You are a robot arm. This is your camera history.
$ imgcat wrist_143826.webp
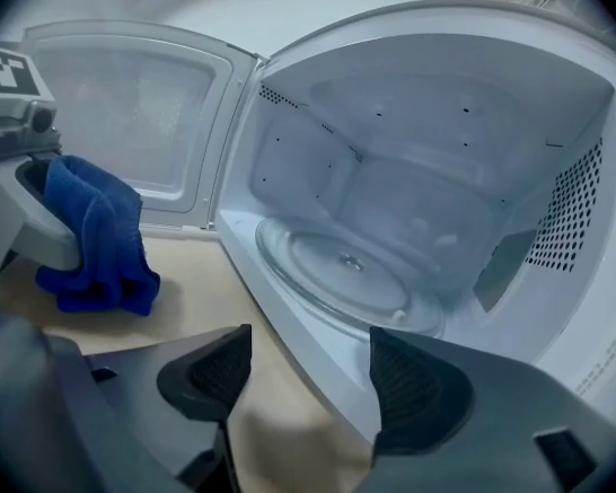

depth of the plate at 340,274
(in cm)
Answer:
18.6
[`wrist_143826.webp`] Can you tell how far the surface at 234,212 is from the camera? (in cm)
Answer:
23.4
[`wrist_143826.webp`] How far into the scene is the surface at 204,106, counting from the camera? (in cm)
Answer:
14.8
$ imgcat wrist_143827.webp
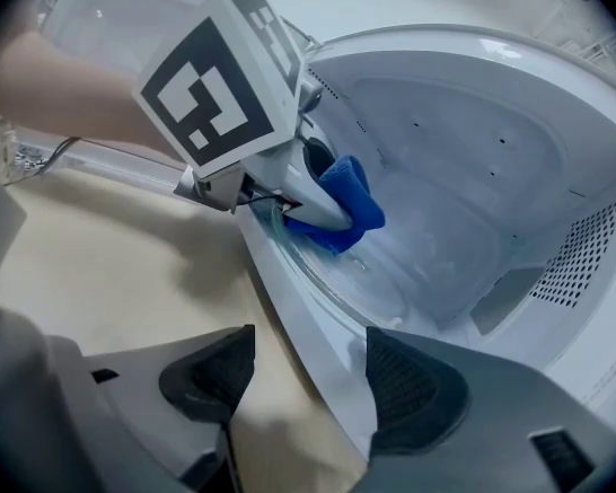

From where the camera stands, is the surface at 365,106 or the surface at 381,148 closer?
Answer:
surface at 365,106
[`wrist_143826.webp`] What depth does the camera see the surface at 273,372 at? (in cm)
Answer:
10.8
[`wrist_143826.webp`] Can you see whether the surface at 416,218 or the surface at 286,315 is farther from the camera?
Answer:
surface at 416,218
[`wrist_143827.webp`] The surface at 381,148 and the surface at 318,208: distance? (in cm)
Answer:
25.8
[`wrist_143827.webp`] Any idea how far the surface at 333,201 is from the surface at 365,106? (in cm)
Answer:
18.4
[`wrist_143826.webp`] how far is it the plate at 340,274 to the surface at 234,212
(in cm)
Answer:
17.1
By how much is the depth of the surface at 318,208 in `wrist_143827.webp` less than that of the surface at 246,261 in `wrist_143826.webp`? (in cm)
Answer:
2.8
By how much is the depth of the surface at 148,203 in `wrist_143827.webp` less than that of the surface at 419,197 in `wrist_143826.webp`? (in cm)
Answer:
13.4
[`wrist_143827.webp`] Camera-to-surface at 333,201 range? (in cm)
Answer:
14.3
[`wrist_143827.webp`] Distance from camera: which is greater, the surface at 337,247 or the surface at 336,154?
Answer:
surface at 337,247
